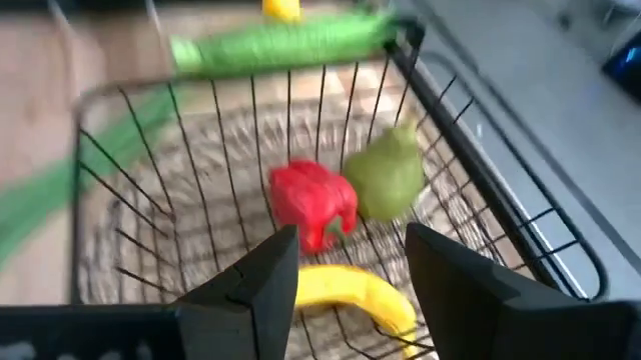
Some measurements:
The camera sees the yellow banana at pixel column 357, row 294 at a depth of 21.5 centimetres.
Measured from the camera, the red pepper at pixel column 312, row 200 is 26.1 centimetres away.
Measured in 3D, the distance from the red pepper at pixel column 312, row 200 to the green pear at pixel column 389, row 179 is 7.0 centimetres.
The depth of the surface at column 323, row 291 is 20.3 centimetres.
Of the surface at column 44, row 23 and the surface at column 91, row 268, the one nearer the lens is the surface at column 91, row 268.
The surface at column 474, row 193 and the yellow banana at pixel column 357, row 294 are 21.3 centimetres apart.
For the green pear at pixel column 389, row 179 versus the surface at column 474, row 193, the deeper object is the surface at column 474, row 193.
